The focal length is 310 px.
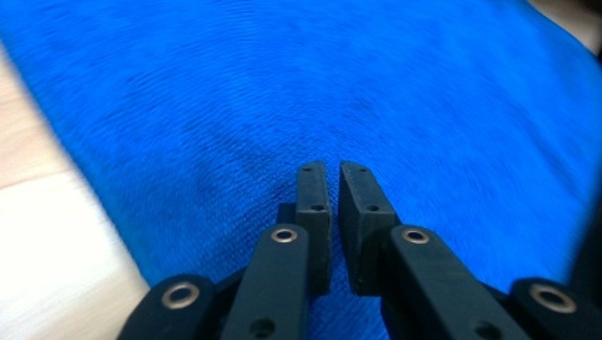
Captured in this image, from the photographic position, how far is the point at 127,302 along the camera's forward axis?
112 mm

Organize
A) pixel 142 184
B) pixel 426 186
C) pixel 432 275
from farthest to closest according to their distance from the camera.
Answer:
pixel 426 186, pixel 142 184, pixel 432 275

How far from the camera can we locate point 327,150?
169mm

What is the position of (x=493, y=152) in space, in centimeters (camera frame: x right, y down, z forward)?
(12.4, -1.2, 19.8)

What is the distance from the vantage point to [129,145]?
0.130 meters

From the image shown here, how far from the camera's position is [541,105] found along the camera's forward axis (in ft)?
0.742

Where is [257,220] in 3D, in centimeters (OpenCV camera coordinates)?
(-1.9, 2.1, 13.1)

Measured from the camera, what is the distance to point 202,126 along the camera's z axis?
152mm

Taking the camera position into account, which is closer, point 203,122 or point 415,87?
point 203,122

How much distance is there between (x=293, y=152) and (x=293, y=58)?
0.064m

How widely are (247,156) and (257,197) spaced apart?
23mm

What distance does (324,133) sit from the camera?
0.173 meters

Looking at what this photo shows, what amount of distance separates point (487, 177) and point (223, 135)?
0.159 metres

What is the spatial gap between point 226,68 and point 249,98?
0.022 metres

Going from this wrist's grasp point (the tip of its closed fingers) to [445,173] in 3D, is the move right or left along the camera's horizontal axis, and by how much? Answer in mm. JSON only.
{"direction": "right", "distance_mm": 76}

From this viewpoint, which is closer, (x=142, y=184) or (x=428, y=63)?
(x=142, y=184)

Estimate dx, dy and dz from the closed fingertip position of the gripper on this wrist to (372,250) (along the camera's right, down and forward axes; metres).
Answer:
(0.009, 0.013, -0.033)

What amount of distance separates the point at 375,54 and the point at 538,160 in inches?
5.11

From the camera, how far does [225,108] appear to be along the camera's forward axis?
0.163 m

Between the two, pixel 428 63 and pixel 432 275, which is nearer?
pixel 432 275

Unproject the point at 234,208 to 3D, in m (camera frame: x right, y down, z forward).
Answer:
(-0.029, 0.017, 0.133)

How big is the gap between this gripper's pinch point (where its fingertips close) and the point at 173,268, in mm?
61

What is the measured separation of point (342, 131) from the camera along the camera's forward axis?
177 mm

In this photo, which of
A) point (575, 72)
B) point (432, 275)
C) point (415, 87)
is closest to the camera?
point (432, 275)

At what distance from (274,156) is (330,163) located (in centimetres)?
3.0

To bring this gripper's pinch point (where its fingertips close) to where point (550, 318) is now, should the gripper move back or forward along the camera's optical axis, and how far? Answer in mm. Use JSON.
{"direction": "back", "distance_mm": 59}

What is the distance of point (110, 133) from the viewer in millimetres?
130
